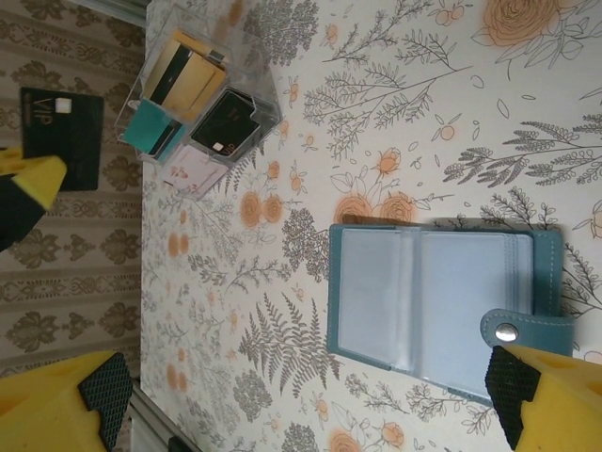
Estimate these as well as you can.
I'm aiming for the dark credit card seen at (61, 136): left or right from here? I'd say left.
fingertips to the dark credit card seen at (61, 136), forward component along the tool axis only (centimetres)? 21.5 cm from the fingertips.
